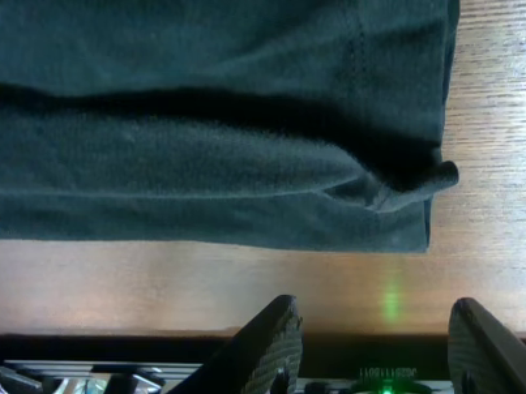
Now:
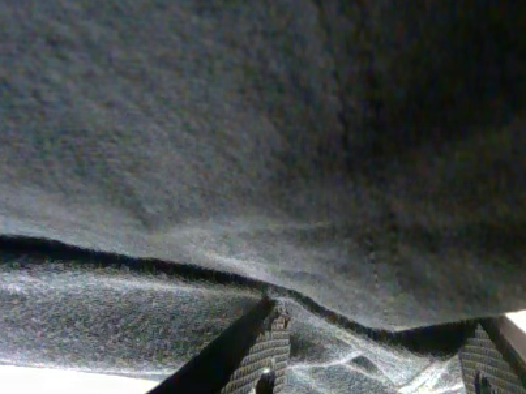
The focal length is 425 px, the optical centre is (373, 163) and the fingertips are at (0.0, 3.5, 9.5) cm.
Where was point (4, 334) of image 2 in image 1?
[123, 169]
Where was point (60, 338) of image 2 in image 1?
[156, 173]
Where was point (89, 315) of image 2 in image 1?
[172, 157]
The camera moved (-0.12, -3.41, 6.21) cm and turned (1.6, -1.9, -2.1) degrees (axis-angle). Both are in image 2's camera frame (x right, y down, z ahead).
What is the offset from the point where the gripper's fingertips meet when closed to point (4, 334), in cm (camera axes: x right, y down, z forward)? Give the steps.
Match in image 1: (123, 169)
Lens distortion: small
Without the rotation = (123, 169) rotated by (-1.6, 1.9, 2.1) degrees = (141, 172)
Parallax in y = 172 - 334 = -162 px
Pixels from centre = 172 - 163 = 9 px
Depth = (focal length × move down - pixels from centre × move ahead) / parallax = (425 × (-3.41) - 9 × 6.21) / (-162) = (-1449.25 - 55.89) / (-162) = -1505.14 / (-162) = 9.3 cm
Right of the camera = (x - centre x) × depth / focal length = (4 - 373) × 9.3 / 425 = -8.1 cm
Down from the camera = (y - centre y) × depth / focal length = (334 - 163) × 9.3 / 425 = 3.7 cm
From the fingertips = (right, down, depth) - fingertips = (-8.1, 3.7, 9.3) - (0.0, 3.5, 9.5) = (-8.1, 0.2, -0.2) cm
Would closing now pinch that exact spot? no
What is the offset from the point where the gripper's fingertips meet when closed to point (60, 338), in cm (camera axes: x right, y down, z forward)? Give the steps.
Match in image 1: (156, 173)
Lens distortion: small
Without the rotation = (156, 173) rotated by (-1.6, 1.9, 2.1) degrees = (173, 177)
Parallax in y = 177 - 338 = -161 px
Pixels from centre = 177 - 163 = 14 px
Depth = (focal length × move down - pixels from centre × move ahead) / parallax = (425 × (-3.41) - 14 × 6.21) / (-161) = (-1449.25 - 86.94) / (-161) = -1536.19 / (-161) = 9.5 cm
Right of the camera = (x - centre x) × depth / focal length = (60 - 373) × 9.5 / 425 = -7.0 cm
Down from the camera = (y - centre y) × depth / focal length = (338 - 163) × 9.5 / 425 = 3.9 cm
From the fingertips = (right, down, depth) - fingertips = (-7.0, 3.9, 9.5) - (0.0, 3.5, 9.5) = (-7.0, 0.4, 0.0) cm
Would closing now pinch that exact spot? no
